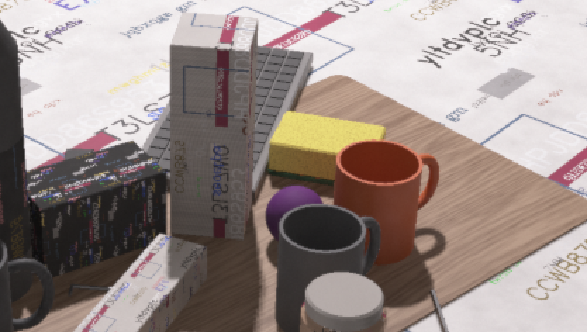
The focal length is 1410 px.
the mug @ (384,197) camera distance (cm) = 126
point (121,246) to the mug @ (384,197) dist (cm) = 24
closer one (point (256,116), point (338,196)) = point (338,196)
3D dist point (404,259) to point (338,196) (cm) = 9
